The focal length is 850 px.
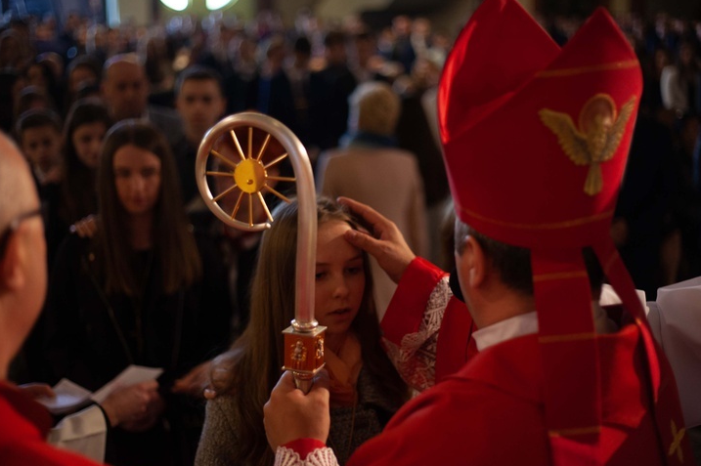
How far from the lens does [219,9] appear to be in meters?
23.0

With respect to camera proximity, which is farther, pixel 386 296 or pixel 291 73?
pixel 291 73

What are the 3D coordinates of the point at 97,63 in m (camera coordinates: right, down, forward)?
(-1.92, -1.29, 6.41)

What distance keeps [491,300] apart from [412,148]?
419 centimetres

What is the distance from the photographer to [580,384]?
131cm

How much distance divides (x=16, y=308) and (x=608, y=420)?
0.92 meters

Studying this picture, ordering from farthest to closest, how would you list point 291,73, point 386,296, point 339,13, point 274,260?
point 339,13, point 291,73, point 386,296, point 274,260

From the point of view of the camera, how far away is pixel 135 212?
2974 millimetres

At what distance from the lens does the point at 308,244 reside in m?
1.41

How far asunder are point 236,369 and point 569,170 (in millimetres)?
973

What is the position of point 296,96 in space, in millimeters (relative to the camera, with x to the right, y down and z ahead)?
(-527, -1342, 8302)

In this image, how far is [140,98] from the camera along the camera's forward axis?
16.5 feet

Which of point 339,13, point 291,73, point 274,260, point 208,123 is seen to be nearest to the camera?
point 274,260

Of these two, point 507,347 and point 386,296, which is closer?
point 507,347

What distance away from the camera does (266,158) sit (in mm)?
2337

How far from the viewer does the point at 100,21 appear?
14.2 metres

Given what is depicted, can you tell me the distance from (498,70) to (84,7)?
1236cm

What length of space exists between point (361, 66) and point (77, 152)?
17.9 feet

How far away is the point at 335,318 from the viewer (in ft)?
6.29

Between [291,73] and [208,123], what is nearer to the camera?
[208,123]

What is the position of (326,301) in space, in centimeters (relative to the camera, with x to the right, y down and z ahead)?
(-5, 15, 189)

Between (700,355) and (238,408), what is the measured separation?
1.06 m

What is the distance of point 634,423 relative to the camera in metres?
1.40
